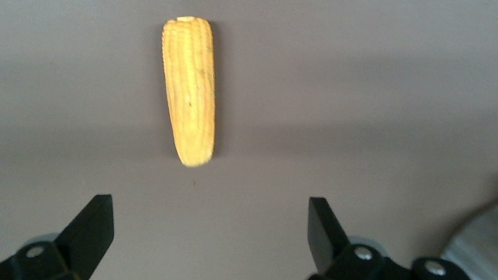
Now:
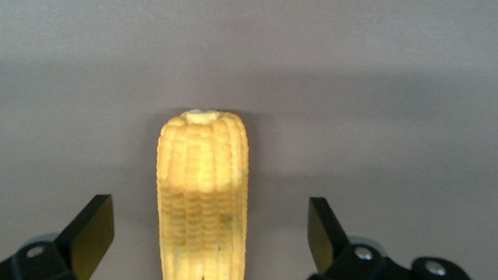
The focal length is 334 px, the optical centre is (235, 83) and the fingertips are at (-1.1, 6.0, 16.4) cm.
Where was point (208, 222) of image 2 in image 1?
[190, 72]
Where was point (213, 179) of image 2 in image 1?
[192, 49]
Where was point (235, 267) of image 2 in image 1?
[207, 101]
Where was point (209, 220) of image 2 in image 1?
[191, 71]
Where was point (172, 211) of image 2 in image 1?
[171, 68]
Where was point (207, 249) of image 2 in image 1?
[191, 88]
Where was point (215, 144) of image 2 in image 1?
[192, 30]
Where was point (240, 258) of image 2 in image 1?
[210, 96]
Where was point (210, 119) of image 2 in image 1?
[190, 19]
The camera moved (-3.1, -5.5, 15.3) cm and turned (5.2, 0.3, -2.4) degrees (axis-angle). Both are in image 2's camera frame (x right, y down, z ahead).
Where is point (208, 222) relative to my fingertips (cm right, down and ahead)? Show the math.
In image 1: (190, 72)
Lens distortion: small
With the camera's turn undone = (190, 72) rotated by (-5.2, -0.3, 2.4) degrees = (188, 100)
Disparity in y = 100 − 222 = -122 px
Pixels from centre = 100 − 83 = 17 px
Depth = (focal length × move down − pixels from centre × move ahead) ÷ disparity = (334 × (-5.5) − 17 × 15.3) ÷ (-122) = (-1837 − 260.1) ÷ (-122) = -2097.1 ÷ (-122) = 17.2 cm
Right of the camera = (x − centre x) × depth ÷ focal length = (208 − 235) × 17.2 ÷ 334 = -1.4 cm
Down from the camera = (y − centre y) × depth ÷ focal length = (222 − 83) × 17.2 ÷ 334 = 7.2 cm
Offset = (right, down, depth) − fingertips = (-1.4, 7.2, 17.2) − (-1.1, 6.0, 16.4) = (-0.3, 1.2, 0.8) cm
If I closed now, would that point be between the fingertips? maybe
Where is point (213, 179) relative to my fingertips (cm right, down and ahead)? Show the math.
In image 1: (192, 49)
Lens distortion: small
With the camera's turn undone = (192, 49) rotated by (-5.2, -0.3, 2.4) degrees = (191, 78)
Disparity in y = 78 − 179 = -101 px
Pixels from centre = 78 − 83 = -5 px
Depth = (focal length × move down − pixels from centre × move ahead) ÷ disparity = (334 × (-5.5) − (-5) × 15.3) ÷ (-101) = (-1837 − (-76.5)) ÷ (-101) = -1760.5 ÷ (-101) = 17.4 cm
Right of the camera = (x − centre x) × depth ÷ focal length = (213 − 235) × 17.4 ÷ 334 = -1.1 cm
Down from the camera = (y − centre y) × depth ÷ focal length = (179 − 83) × 17.4 ÷ 334 = 5.0 cm
Offset = (right, down, depth) − fingertips = (-1.1, 5.0, 17.4) − (-1.1, 6.0, 16.4) = (0.0, -1.0, 1.0) cm
If I closed now, would that point be between the fingertips? maybe
